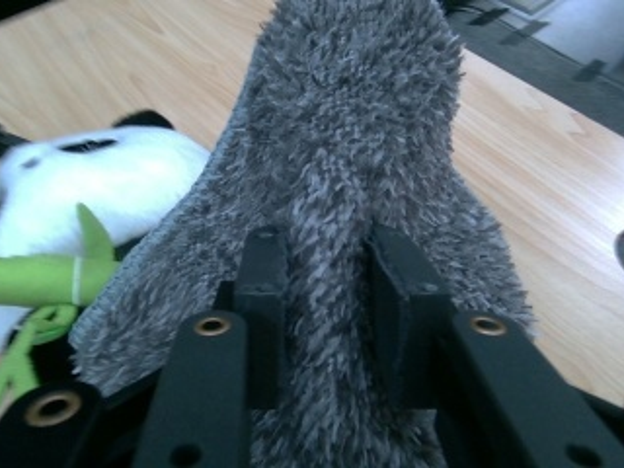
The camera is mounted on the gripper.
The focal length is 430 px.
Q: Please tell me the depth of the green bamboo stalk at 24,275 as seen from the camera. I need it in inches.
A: 5.5
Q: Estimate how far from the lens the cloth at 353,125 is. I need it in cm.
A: 11.5
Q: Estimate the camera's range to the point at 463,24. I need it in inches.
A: 58.2
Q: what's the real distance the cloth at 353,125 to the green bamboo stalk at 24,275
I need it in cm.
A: 12.1
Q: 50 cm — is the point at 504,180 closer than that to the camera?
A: Yes.
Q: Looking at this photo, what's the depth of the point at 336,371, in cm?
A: 8.4
